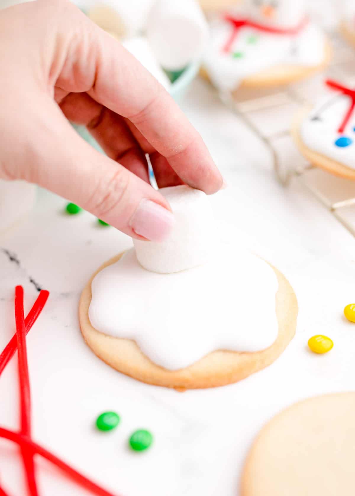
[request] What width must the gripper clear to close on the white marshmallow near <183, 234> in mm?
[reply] About 30 mm.
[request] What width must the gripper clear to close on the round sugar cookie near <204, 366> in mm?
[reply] About 70 mm.
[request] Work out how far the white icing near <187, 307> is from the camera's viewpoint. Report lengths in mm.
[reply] About 268 mm.
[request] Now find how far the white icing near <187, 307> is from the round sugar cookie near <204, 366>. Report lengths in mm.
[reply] About 23 mm.
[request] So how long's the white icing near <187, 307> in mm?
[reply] About 68 mm.
